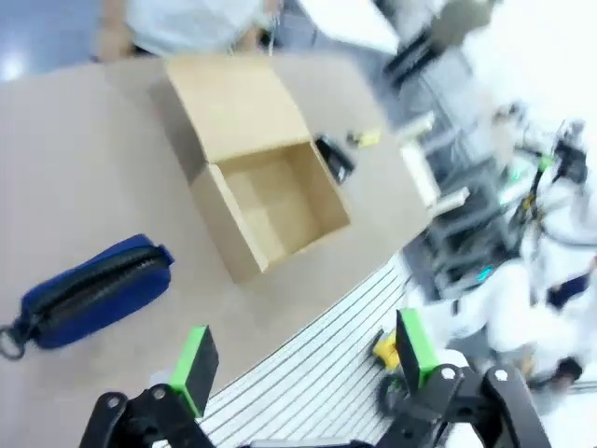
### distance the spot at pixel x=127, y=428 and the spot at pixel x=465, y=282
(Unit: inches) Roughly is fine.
They're about 112 in apart.

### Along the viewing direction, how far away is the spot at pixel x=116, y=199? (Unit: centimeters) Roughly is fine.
Approximately 45 cm.

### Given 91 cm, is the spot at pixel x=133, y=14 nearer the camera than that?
Yes.

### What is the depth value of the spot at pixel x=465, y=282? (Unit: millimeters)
Somewhere near 2527 mm.

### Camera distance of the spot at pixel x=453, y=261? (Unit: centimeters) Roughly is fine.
About 253 cm from the camera.

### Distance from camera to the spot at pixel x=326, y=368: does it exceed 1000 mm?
No.

